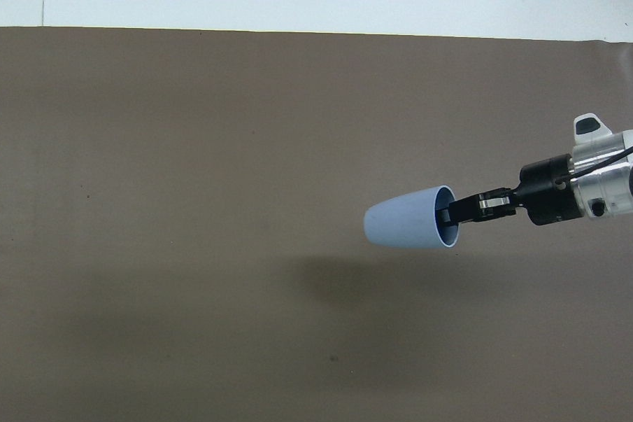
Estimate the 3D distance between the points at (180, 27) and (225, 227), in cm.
38.4
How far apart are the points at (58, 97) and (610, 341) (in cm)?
108.5
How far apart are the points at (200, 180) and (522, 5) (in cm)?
68.8
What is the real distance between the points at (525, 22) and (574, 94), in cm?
16.2
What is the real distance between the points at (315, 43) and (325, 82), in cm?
7.4
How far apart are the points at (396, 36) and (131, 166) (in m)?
0.548
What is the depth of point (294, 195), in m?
0.864
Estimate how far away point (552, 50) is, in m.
0.887
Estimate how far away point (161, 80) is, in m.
0.881
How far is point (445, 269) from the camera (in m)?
0.850
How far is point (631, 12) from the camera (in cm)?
89.4
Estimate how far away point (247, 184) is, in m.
0.867
